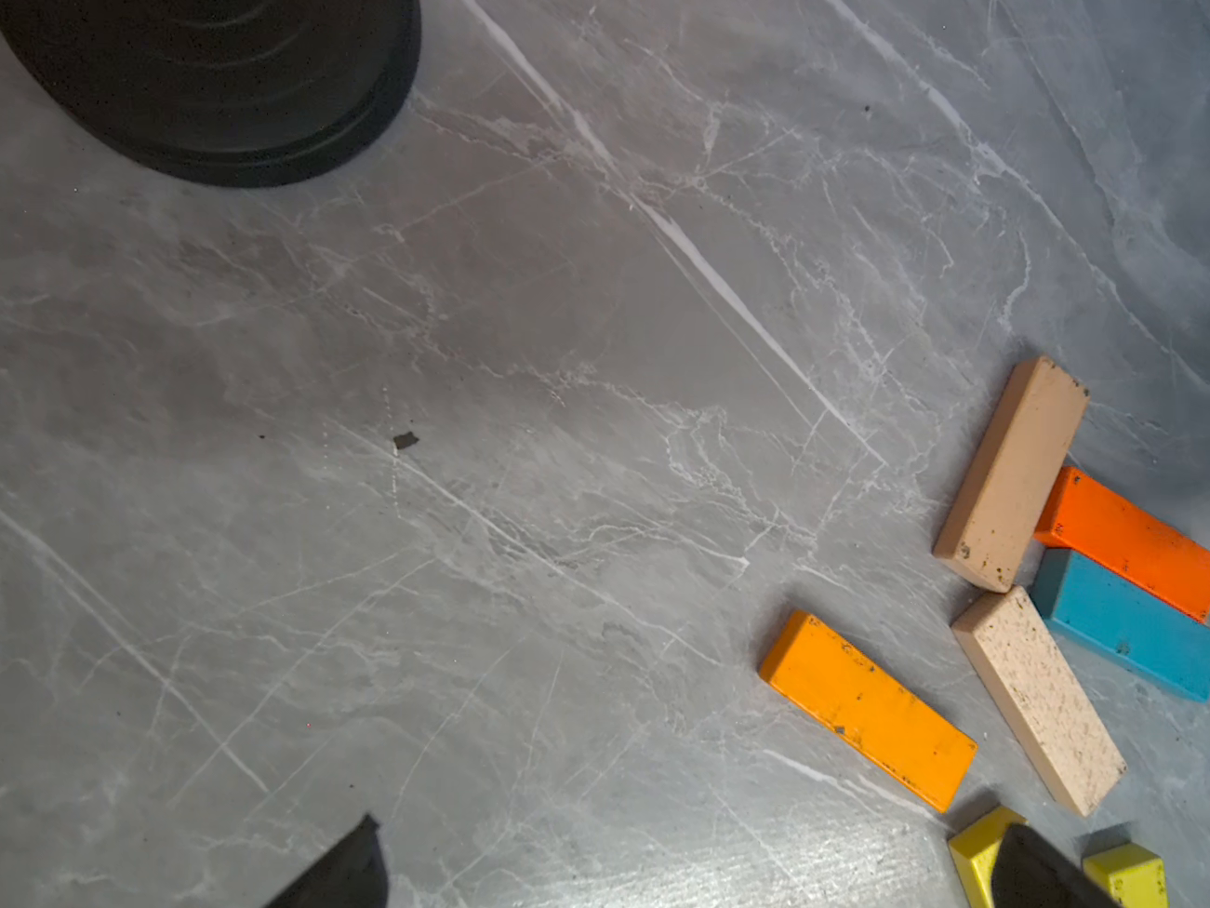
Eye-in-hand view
| the orange-yellow block seen at 817,666 breadth | 3 cm. |
| the orange-yellow block seen at 817,666 length estimate | 9 cm. |
| true distance the orange block seen at 1089,523 to the blue block seen at 1096,607 | 3 cm. |
